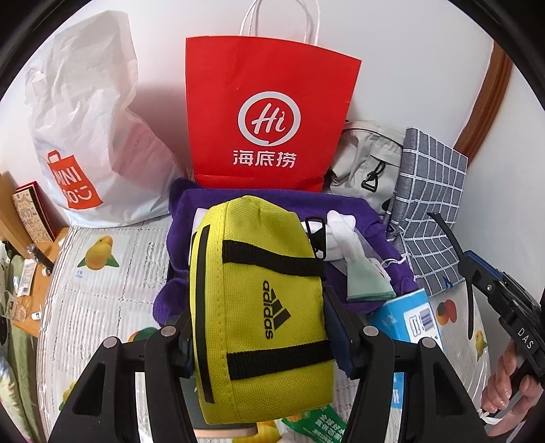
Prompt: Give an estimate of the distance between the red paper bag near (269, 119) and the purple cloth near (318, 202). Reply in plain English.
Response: Straight-line distance, the red paper bag near (269, 119) to the purple cloth near (318, 202): 172 millimetres.

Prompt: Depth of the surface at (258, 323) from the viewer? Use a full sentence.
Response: The surface at (258, 323) sits 80 millimetres from the camera.

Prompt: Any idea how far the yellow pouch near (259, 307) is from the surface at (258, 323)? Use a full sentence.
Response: The distance separating the yellow pouch near (259, 307) and the surface at (258, 323) is roughly 7 millimetres.

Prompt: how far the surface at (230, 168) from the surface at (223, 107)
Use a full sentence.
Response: distance from the surface at (230, 168) to the surface at (223, 107) is roughly 104 millimetres

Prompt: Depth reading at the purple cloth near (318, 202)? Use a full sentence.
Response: The purple cloth near (318, 202) lies at roughly 365 millimetres from the camera.

